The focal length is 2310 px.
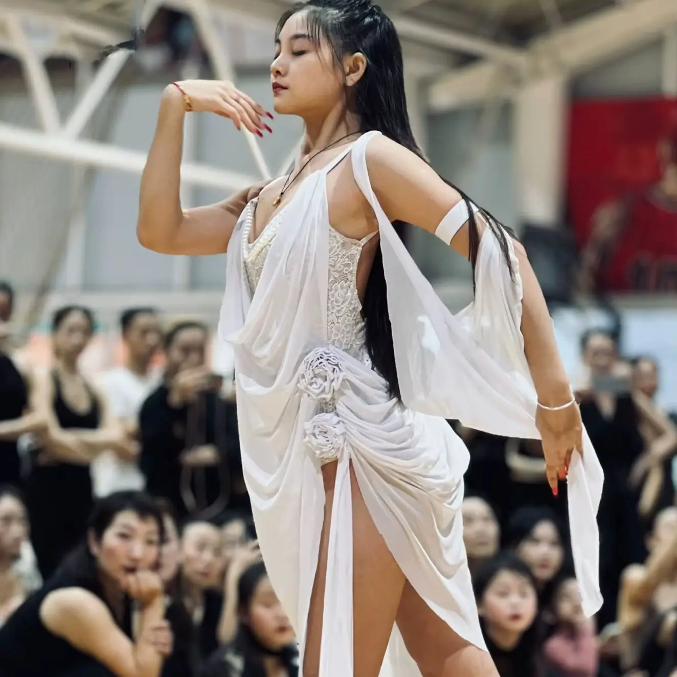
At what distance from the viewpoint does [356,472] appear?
3573mm

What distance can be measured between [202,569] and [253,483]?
145 inches

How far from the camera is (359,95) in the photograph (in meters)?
3.72

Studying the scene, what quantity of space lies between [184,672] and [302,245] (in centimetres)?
299

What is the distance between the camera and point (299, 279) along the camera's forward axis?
3.57 meters

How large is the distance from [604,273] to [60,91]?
16.2ft

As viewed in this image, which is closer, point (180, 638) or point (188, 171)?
point (180, 638)

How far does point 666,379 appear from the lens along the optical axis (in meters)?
13.9

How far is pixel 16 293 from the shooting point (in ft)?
35.7

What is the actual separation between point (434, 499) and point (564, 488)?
198 inches

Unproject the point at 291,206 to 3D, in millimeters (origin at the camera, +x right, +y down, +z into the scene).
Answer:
(-74, -205, 3597)

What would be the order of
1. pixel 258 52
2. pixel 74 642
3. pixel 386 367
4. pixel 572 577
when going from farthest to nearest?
1. pixel 258 52
2. pixel 572 577
3. pixel 74 642
4. pixel 386 367

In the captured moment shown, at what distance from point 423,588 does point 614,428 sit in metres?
5.19

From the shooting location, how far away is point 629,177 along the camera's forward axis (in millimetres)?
15033

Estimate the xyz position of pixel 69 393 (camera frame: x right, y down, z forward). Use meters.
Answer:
(-0.93, 0.19, 7.95)

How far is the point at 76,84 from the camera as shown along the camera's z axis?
37.4 feet

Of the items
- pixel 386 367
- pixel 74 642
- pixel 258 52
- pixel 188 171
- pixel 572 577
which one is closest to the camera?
pixel 386 367

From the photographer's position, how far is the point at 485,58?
15006 mm

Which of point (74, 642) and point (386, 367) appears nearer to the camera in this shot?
point (386, 367)

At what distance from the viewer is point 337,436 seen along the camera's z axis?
11.7 feet

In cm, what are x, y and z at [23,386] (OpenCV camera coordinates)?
(-105, 16, 775)

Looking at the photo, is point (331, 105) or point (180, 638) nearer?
point (331, 105)

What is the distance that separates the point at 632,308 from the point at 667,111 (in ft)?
4.28
